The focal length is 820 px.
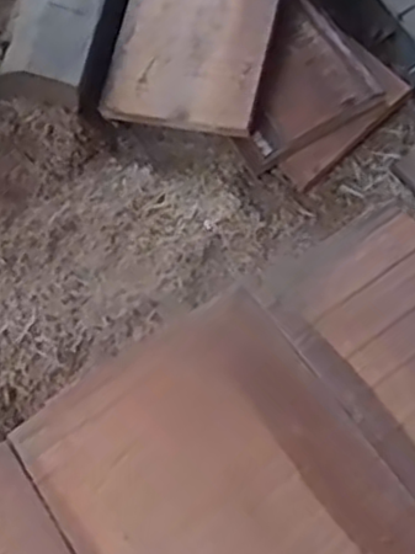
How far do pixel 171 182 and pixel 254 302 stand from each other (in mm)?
557

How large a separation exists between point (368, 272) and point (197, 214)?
0.49 metres

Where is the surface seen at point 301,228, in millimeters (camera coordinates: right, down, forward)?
(139, -75, 1254)

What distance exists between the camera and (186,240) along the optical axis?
1202 mm

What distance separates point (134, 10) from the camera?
4.234 feet

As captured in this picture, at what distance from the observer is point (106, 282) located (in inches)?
45.18

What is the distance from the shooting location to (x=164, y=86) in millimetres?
1233

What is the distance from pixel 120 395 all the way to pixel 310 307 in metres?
0.18

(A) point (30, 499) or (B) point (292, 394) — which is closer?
(A) point (30, 499)

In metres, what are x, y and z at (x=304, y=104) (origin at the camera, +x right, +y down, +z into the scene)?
(0.147, -0.262, 1.236)

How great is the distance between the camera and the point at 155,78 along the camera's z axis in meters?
1.24

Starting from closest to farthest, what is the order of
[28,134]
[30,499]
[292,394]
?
[30,499] < [292,394] < [28,134]

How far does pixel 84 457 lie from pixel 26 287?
48.4cm

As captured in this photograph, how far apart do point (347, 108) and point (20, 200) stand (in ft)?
1.64

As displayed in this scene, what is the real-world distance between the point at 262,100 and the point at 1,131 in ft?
1.33

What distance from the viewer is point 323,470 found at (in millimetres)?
694

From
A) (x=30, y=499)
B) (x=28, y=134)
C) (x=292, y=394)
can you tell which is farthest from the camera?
(x=28, y=134)

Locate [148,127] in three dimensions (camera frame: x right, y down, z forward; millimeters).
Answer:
(-95, -241, 1300)

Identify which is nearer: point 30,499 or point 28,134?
point 30,499

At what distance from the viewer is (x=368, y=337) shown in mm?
741

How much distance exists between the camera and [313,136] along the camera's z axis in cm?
122.7

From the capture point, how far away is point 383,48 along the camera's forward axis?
1.40 m
